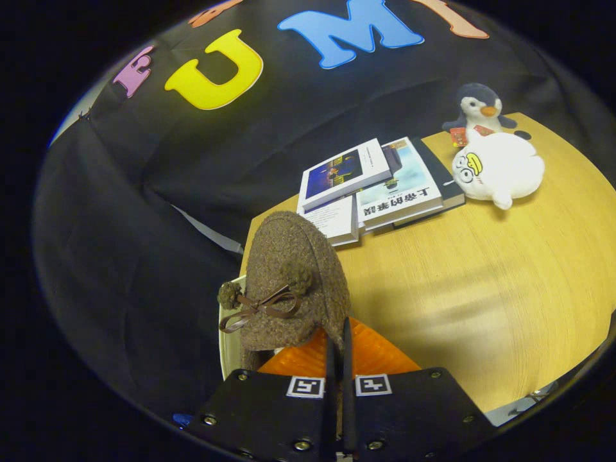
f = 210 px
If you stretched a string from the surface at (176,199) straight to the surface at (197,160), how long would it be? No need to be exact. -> 28 cm
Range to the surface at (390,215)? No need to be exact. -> 37 cm
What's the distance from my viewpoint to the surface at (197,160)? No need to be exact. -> 71 cm
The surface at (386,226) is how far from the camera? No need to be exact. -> 43 cm
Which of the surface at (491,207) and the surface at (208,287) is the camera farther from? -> the surface at (208,287)
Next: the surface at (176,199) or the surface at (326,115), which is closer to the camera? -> the surface at (326,115)
